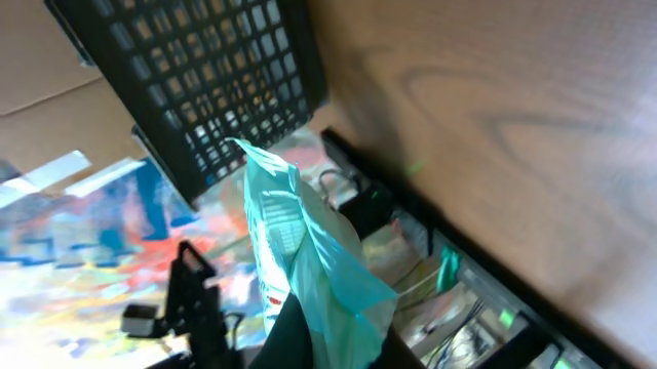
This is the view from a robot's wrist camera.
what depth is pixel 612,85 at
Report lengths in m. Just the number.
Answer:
0.183
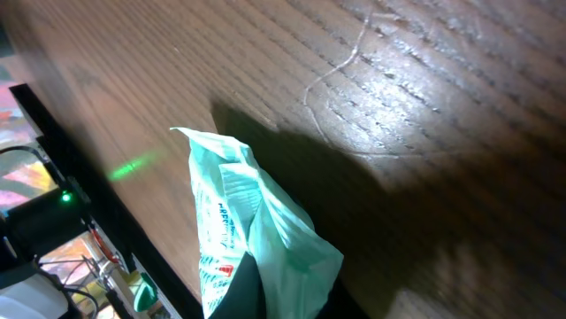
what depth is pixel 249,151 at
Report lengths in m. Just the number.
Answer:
0.093
